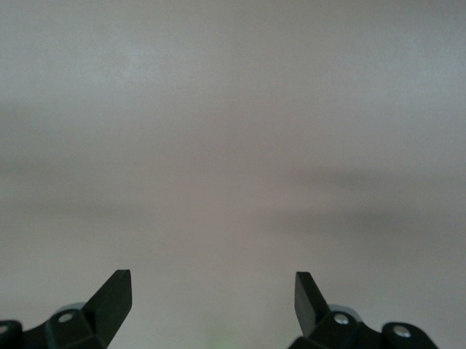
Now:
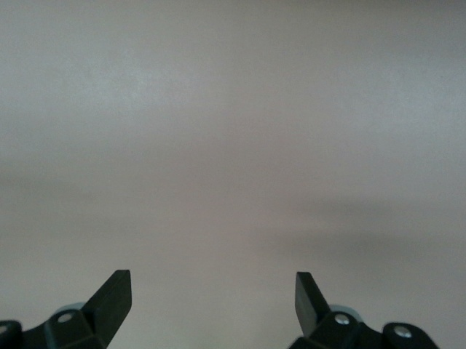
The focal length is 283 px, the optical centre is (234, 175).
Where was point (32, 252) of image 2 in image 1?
[31, 245]
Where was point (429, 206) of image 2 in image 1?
[450, 185]
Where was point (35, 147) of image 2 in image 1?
[24, 136]
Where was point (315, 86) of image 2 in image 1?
[326, 57]
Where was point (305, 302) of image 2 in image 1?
on the gripper
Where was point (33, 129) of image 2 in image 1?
[20, 116]
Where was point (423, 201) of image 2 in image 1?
[444, 180]
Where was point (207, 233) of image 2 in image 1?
[212, 220]
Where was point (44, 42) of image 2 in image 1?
[21, 17]
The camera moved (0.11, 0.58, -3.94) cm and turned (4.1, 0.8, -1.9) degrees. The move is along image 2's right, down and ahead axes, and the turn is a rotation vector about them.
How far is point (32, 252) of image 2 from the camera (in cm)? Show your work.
Match in image 1: (31, 245)
Lens distortion: small
With the camera's turn undone = (31, 245) rotated by (-4.1, -0.8, 1.9) degrees = (18, 261)
Disparity in x = 18 - 32 = -14 px
Pixels from centre = 18 - 234 = -216 px
Depth = (focal length * move right - pixels from centre * move ahead) / disparity = (283 * 0.11 - (-216) * (-3.94)) / (-14) = (31.13 - 851.04) / (-14) = -819.91 / (-14) = 58.6 cm
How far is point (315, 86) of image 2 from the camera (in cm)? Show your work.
Match in image 1: (326, 57)
Lens distortion: small
With the camera's turn undone = (326, 57) rotated by (-4.1, -0.8, 1.9) degrees = (323, 83)
Disparity in x = 323 - 315 = 8 px, too small to triangulate
Depth by eye ~ 51.9 cm
